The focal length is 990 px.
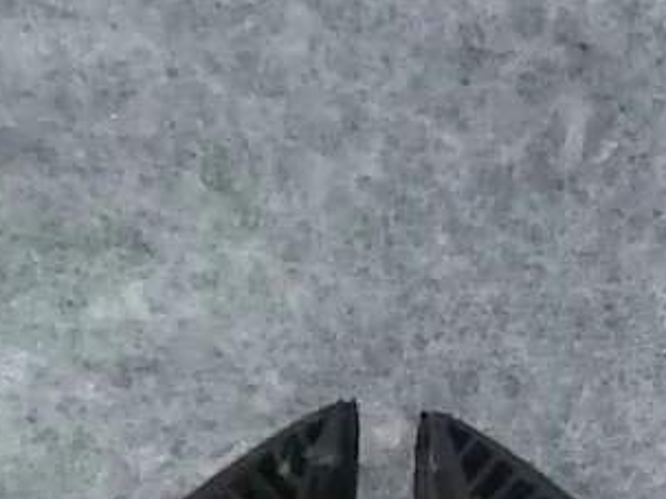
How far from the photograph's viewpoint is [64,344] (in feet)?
0.655

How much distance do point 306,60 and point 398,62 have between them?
19 mm

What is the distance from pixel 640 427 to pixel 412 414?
4.7cm

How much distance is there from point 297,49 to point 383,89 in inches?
0.75

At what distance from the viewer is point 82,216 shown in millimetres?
202

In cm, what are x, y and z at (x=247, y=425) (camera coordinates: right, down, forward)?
(-1.7, 3.5, 19.8)

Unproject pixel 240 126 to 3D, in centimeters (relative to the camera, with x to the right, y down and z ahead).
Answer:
(-1.8, -2.5, 20.4)

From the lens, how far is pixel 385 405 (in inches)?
7.81

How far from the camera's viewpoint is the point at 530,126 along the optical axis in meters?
0.204

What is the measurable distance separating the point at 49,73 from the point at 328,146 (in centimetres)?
5.6

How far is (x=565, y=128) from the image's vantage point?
0.204 m

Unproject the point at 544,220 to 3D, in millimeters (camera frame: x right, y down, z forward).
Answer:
(44, -6, 202)

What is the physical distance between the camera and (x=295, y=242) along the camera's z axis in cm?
20.2

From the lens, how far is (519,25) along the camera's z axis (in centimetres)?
20.6

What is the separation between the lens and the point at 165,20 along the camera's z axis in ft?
0.676

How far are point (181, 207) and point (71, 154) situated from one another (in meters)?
0.023

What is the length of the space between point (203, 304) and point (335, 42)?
2.34 inches

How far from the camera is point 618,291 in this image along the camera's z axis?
200mm
